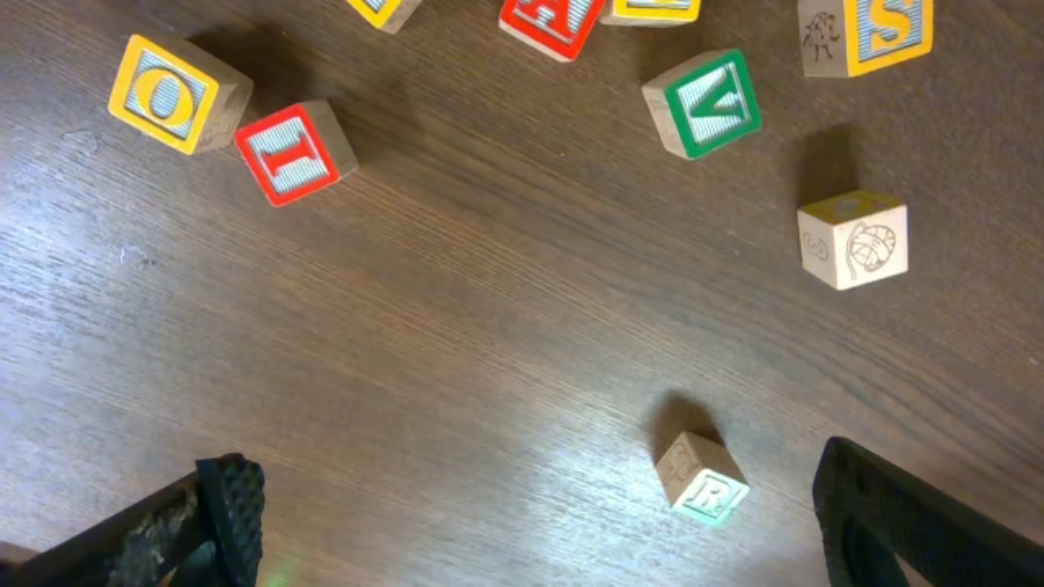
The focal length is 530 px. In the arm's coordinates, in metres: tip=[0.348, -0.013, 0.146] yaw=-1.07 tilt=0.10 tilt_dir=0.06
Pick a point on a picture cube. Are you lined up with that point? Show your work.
Picture cube: at (850, 240)
Going straight down, the gripper lands at: (507, 243)
Offset right in the picture ≈ 0.141 m
Offset up in the picture ≈ 0.010 m
Picture right, in the arm's axes = (cos(yaw), sin(yaw)) = (cos(-1.07), sin(-1.07)) = (0.480, -0.877)
Picture up, in the arm's axes = (-sin(yaw), cos(yaw)) = (0.877, 0.480)
Move = offset right * picture right + offset up * picture up = 0.141 * (0.480, -0.877) + 0.010 * (0.877, 0.480) = (0.076, -0.119) m
New position = tip + move = (0.348, -0.013) + (0.076, -0.119) = (0.424, -0.132) m
Distance to move = sqrt(0.076^2 + (-0.119)^2) = 0.141 m
Lined up (within 0.02 m)? 0.141 >= 0.02, so no
